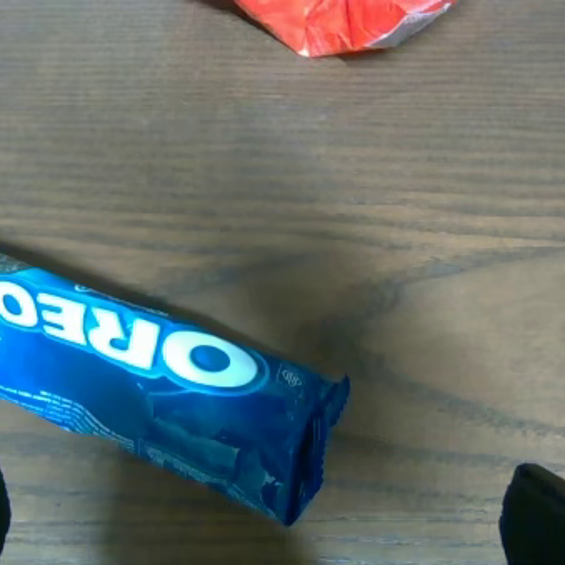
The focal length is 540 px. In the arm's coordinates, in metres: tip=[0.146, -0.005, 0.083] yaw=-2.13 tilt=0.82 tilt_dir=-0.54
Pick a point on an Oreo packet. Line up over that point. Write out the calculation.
Oreo packet: pixel (222, 410)
Spot straight below the gripper: (248, 497)
Offset right in the picture ≈ -0.008 m
Offset up in the picture ≈ 0.024 m
Picture right, in the arm's axes = (cos(yaw), sin(yaw)) = (cos(-2.13), sin(-2.13)) = (-0.531, -0.848)
Picture up, in the arm's axes = (-sin(yaw), cos(yaw)) = (0.848, -0.531)
Move = offset right × picture right + offset up × picture up = -0.008 × (-0.531, -0.848) + 0.024 × (0.848, -0.531) = (0.025, -0.006) m
New position = tip + move = (0.146, -0.005) + (0.025, -0.006) = (0.171, -0.011) m
Length of the move = √(0.025² + (-0.006)²) = 0.026 m
Lined up to begin with (within 0.02 m)? 0.026 ≥ 0.02, so no
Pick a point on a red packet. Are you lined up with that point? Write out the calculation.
Red packet: pixel (325, 27)
Spot straight below the gripper: (248, 497)
Offset right in the picture ≈ 0.031 m
Offset up in the picture ≈ 0.195 m
Picture right, in the arm's axes = (cos(yaw), sin(yaw)) = (cos(-2.13), sin(-2.13)) = (-0.531, -0.848)
Picture up, in the arm's axes = (-sin(yaw), cos(yaw)) = (0.848, -0.531)
Move = offset right × picture right + offset up × picture up = 0.031 × (-0.531, -0.848) + 0.195 × (0.848, -0.531) = (0.149, -0.130) m
New position = tip + move = (0.146, -0.005) + (0.149, -0.130) = (0.295, -0.135) m
Length of the move = √(0.149² + (-0.130)²) = 0.198 m
Lined up (within 0.02 m)? 0.198 ≥ 0.02, so no
